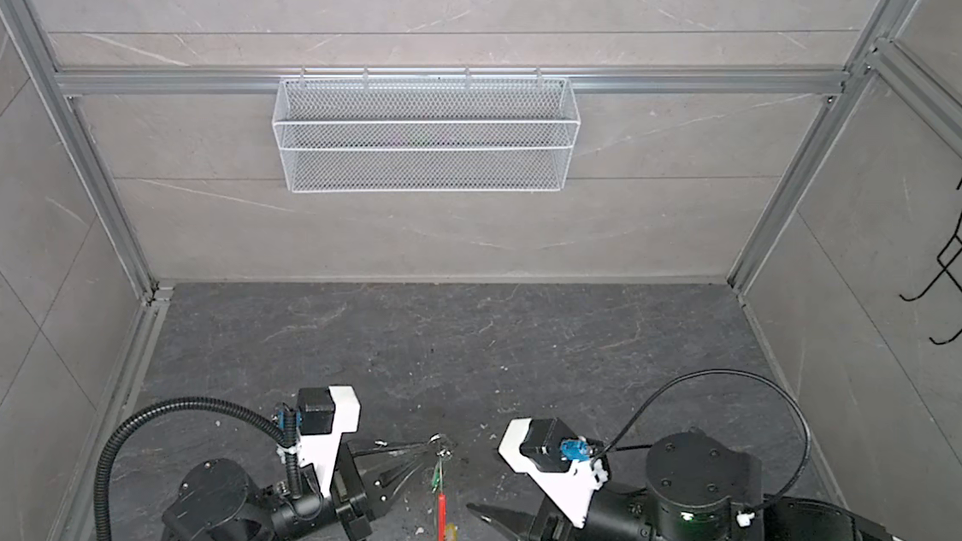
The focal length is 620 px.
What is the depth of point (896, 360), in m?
0.896
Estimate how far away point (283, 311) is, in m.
1.187
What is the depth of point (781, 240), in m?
1.158
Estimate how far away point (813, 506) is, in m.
0.432
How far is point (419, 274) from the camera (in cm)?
125.4
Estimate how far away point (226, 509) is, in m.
0.473
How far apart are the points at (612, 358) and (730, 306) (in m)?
0.291
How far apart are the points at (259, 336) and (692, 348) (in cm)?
79.0
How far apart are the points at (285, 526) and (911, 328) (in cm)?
87.6
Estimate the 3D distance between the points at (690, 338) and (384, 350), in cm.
56.3
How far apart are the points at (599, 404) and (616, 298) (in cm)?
25.3
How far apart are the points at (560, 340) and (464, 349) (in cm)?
17.8
